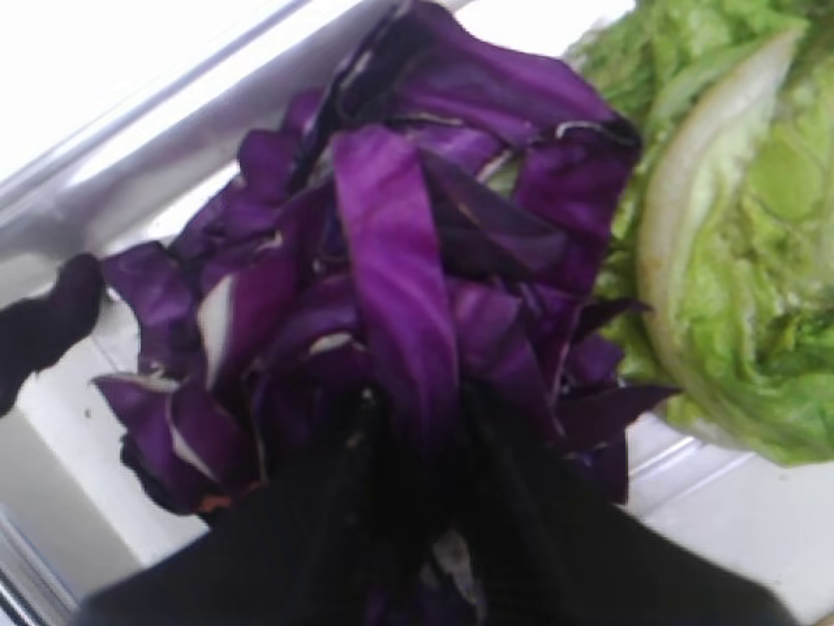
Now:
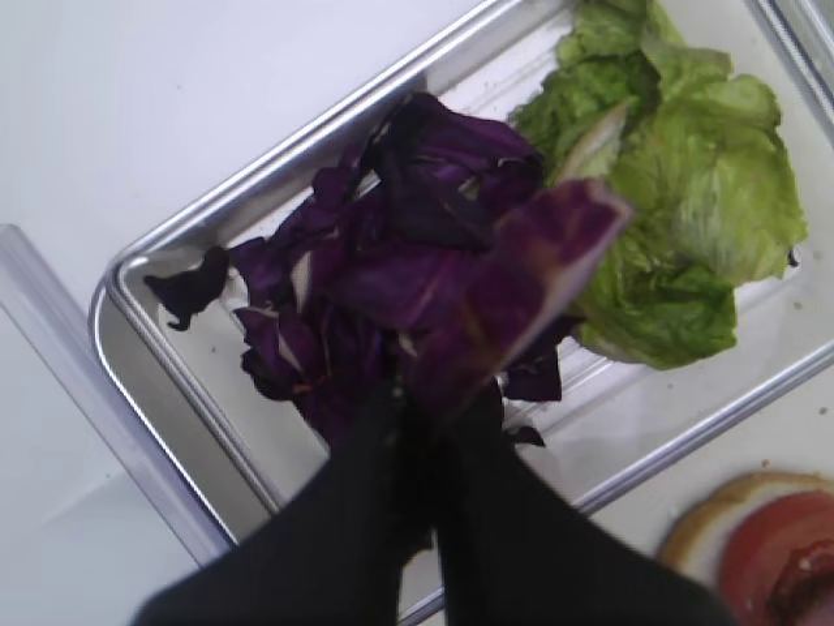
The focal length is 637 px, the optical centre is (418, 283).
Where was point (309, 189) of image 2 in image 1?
[234, 165]
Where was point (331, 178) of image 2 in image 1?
[269, 148]
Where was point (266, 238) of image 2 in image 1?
[165, 242]
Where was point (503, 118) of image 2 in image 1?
[562, 52]
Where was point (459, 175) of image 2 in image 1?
[483, 149]
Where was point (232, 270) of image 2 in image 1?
[111, 291]
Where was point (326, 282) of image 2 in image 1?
[257, 329]
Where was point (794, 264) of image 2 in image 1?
out of view
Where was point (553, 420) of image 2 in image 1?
hidden
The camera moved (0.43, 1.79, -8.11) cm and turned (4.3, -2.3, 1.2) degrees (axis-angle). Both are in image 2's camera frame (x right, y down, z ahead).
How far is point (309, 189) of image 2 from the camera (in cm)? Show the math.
Same point in image 1: (234, 165)
Lens distortion: small
Corrected for the turn = (234, 165) rotated by (-4.3, 2.3, -1.2) degrees = (261, 218)
Disparity in x = 261 − 309 = -48 px
Pixels from centre = 261 − 418 = -157 px
Depth = (focal length × move right − pixels from centre × move ahead) ÷ disparity = (637 × 0.43 − (-157) × (-8.11)) ÷ (-48) = (273.91 − 1273.27) ÷ (-48) = -999.36 ÷ (-48) = 20.8 cm
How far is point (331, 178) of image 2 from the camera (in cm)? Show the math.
Same point in image 1: (269, 148)
Lens distortion: small
Corrected for the turn = (269, 148) rotated by (-4.3, 2.3, -1.2) degrees = (295, 201)
Disparity in x = 295 − 331 = -36 px
Pixels from centre = 295 − 418 = -123 px
Depth = (focal length × move right − pixels from centre × move ahead) ÷ disparity = (637 × 0.43 − (-123) × (-8.11)) ÷ (-36) = (273.91 − 997.53) ÷ (-36) = -723.62 ÷ (-36) = 20.1 cm
